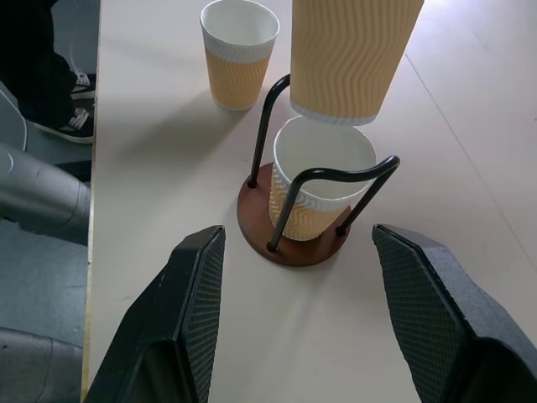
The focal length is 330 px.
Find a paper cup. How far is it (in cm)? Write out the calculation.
Location: (241, 28)
Edges: (205, 54), (270, 54)
Size in the image = 270 - 205 = 65 px
Actual size ≈ 6.0 cm
Distance = focal length × actual size / size in the image = 330 × 6.0 / 65 = 30.5 cm
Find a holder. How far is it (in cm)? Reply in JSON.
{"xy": [288, 252], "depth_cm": 28.3}
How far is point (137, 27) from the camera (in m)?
0.403
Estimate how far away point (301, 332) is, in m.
0.263
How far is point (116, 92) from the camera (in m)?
0.351
